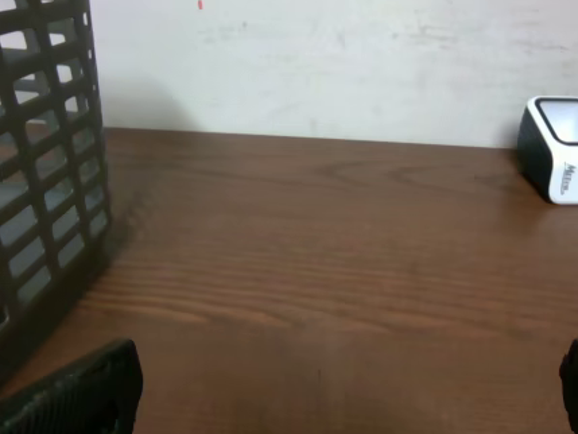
measured depth of the scanner at pixel [573, 167]: 16.6 in.
distance camera to the spot at pixel [147, 112]: 25.3 in.
the spot at pixel [8, 337] depth estimate: 11.3 in.
farther of the spot at pixel [11, 413] and the spot at pixel [406, 165]: The spot at pixel [406, 165].
the spot at pixel [532, 28] z distance from camera: 19.4 in.
the spot at pixel [78, 90] camera range: 12.0 in.
